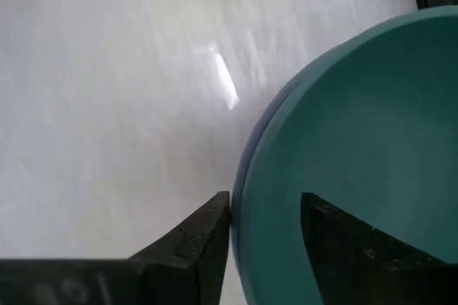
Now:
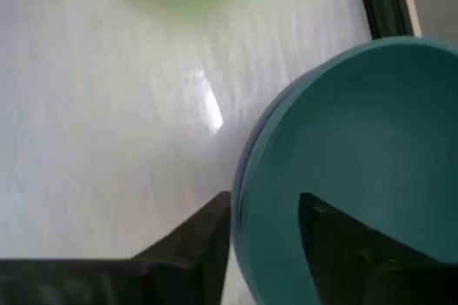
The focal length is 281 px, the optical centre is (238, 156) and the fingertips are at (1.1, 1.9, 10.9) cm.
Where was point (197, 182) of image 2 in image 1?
[211, 164]
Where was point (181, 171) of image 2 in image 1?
[193, 152]
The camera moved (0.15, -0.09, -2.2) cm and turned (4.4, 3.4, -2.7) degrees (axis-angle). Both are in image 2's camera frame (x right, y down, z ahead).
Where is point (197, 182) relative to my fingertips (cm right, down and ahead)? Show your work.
In image 1: (211, 164)
Lens distortion: small
With the camera's turn undone = (211, 164) rotated by (-4.4, -3.4, 2.7) degrees = (193, 184)
Shift in x = 193 − 197 = -4 px, too small to triangulate
Estimated depth ≈ 20.4 cm
Right of the camera = (x − centre x) × depth ÷ focal length = (197 − 238) × 20.4 ÷ 281 = -3.0 cm
Down from the camera = (y − centre y) × depth ÷ focal length = (182 − 156) × 20.4 ÷ 281 = 1.9 cm
Offset = (right, down, depth) − fingertips = (-3.0, 1.9, 20.4) − (1.1, 1.9, 10.9) = (-4.1, 0.0, 9.5) cm
Between the fingers? no
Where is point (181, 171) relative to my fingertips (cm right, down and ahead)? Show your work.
In image 1: (193, 152)
Lens distortion: small
With the camera's turn undone = (193, 152) rotated by (-4.4, -3.4, 2.7) degrees = (175, 171)
Shift in x = 175 − 181 = -6 px, too small to triangulate
Estimated depth ≈ 20.1 cm
Right of the camera = (x − centre x) × depth ÷ focal length = (181 − 238) × 20.1 ÷ 281 = -4.1 cm
Down from the camera = (y − centre y) × depth ÷ focal length = (171 − 156) × 20.1 ÷ 281 = 1.1 cm
Offset = (right, down, depth) − fingertips = (-4.1, 1.1, 20.1) − (1.1, 1.9, 10.9) = (-5.2, -0.8, 9.2) cm
Between the fingers? no
